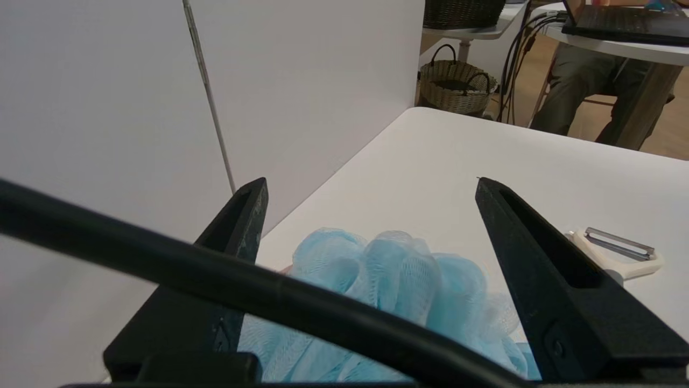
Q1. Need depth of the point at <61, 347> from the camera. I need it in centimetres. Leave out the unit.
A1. 20.9

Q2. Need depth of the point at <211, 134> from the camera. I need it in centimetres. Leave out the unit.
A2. 26.0

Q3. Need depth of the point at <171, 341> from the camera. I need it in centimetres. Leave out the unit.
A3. 6.4

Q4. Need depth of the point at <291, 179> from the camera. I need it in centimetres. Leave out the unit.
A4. 36.3

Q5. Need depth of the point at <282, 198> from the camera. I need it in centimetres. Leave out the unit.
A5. 36.0

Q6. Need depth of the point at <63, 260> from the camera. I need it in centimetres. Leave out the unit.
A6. 19.5

